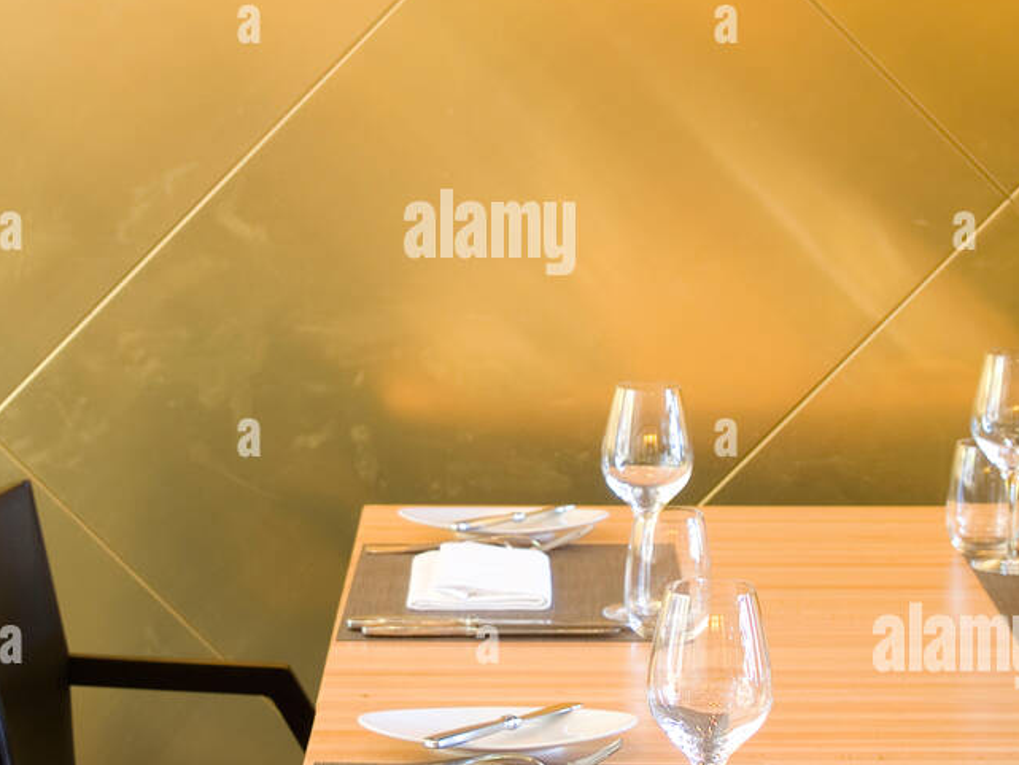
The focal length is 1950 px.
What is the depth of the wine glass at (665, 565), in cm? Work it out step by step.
Opposite edges: (662, 512), (652, 633)
Physical size parallel to the image plane ≈ 13.5 cm
Size in pixels = √((662 − 652)² + (633 − 512)²) = 121 px
Depth = focal length × physical size ÷ size in pixels = 1950 × 13.5 ÷ 121 = 217.6 cm
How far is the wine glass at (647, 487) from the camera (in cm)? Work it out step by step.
Opposite edges: (643, 386), (643, 630)
Physical size parallel to the image plane ≈ 28.1 cm
Size in pixels = 630 − 386 = 244 px
Depth = focal length × physical size ÷ size in pixels = 1950 × 28.1 ÷ 244 = 224.6 cm
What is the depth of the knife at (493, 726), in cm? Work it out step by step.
Opposite edges: (425, 745), (578, 705)
Physical size parallel to the image plane ≈ 14.0 cm
Size in pixels = √((578 − 425)² + (745 − 705)²) = 158 px
Depth = focal length × physical size ÷ size in pixels = 1950 × 14.0 ÷ 158 = 172.8 cm
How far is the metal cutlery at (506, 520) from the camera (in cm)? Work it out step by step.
Opposite edges: (450, 527), (570, 519)
Physical size parallel to the image plane ≈ 15.7 cm
Size in pixels = √((570 − 450)² + (527 − 519)²) = 120 px
Depth = focal length × physical size ÷ size in pixels = 1950 × 15.7 ÷ 120 = 255.1 cm
